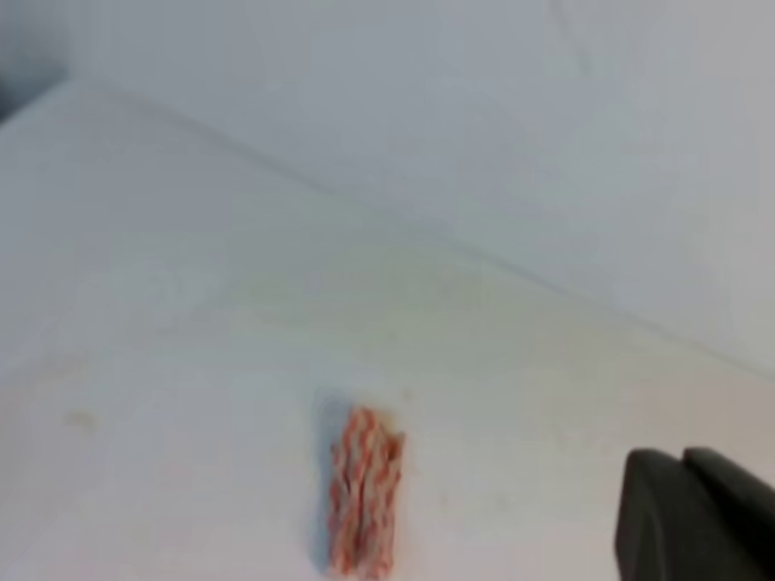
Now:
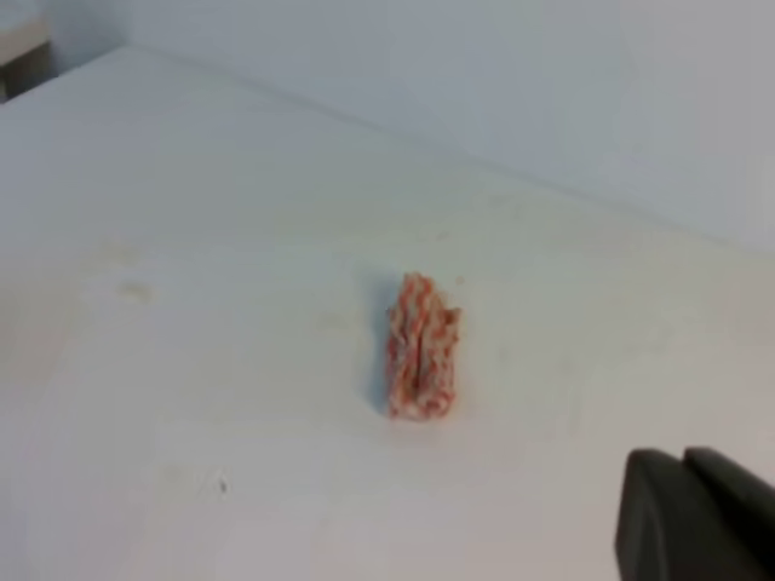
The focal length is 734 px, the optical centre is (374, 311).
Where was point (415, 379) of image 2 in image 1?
[357, 538]
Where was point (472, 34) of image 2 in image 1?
[418, 138]
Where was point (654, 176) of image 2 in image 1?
[598, 280]
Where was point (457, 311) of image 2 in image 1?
[401, 438]
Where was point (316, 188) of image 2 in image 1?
[263, 291]
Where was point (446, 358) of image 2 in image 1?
[387, 509]
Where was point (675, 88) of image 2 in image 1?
[617, 208]
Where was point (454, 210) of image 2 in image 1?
[402, 312]
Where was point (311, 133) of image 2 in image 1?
[259, 221]
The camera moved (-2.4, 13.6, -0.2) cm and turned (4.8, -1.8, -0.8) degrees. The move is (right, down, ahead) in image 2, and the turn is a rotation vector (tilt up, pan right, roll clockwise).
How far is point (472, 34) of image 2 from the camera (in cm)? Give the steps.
Match in image 1: (418, 138)
Lens distortion: small
Without the rotation = (418, 138) rotated by (-4.8, 1.8, 0.8) degrees = (442, 202)
Disparity in y = 202 − 34 = 168 px
Pixels from centre = 202 − 311 = -109 px
Depth = (focal length × move down − pixels from centre × move ahead) ÷ disparity = (734 × 13.6 − (-109) × (-0.2)) ÷ 168 = (9982.4 − 21.8) ÷ 168 = 9960.6 ÷ 168 = 59.3 cm
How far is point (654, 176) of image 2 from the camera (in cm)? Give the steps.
Match in image 1: (598, 280)
Lens distortion: small
Without the rotation = (598, 280) rotated by (-4.8, 1.8, 0.8) degrees = (623, 345)
Disparity in y = 345 − 176 = 169 px
Pixels from centre = 345 − 311 = 34 px
Depth = (focal length × move down − pixels from centre × move ahead) ÷ disparity = (734 × 13.6 − 34 × (-0.2)) ÷ 169 = (9982.4 − (-6.8)) ÷ 169 = 9989.2 ÷ 169 = 59.1 cm
